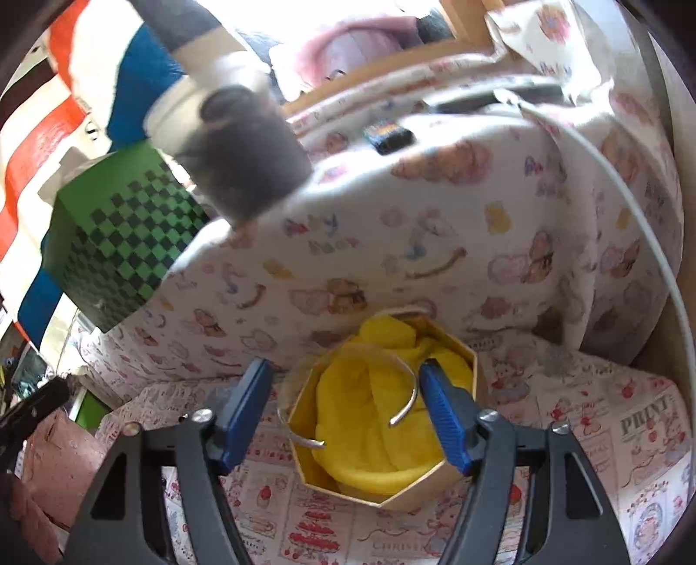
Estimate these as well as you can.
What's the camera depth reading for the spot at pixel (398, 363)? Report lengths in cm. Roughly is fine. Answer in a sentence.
From the lens, the spot at pixel (398, 363) is about 17 cm away.
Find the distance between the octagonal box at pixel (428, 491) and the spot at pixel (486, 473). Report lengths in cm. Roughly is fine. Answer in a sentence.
The estimated distance from the spot at pixel (486, 473) to the octagonal box at pixel (428, 491) is 8 cm.
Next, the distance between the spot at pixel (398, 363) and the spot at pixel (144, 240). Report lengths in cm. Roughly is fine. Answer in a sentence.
The estimated distance from the spot at pixel (144, 240) to the spot at pixel (398, 363) is 23 cm.
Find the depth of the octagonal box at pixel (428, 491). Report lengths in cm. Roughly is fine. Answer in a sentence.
The camera is separated from the octagonal box at pixel (428, 491) by 10 cm.
